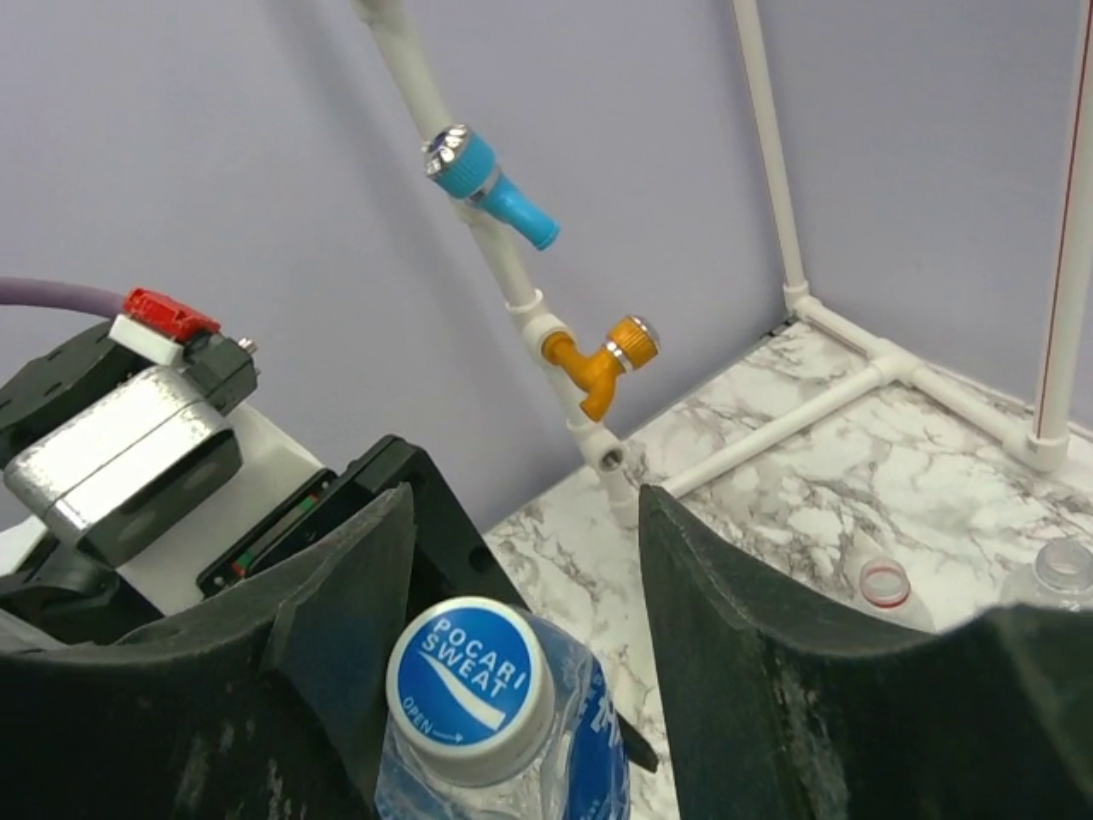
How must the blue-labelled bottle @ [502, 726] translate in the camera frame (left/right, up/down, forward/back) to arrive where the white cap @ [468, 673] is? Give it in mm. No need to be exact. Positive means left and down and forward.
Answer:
6, -7, 5
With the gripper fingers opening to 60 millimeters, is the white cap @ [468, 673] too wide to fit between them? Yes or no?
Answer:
no
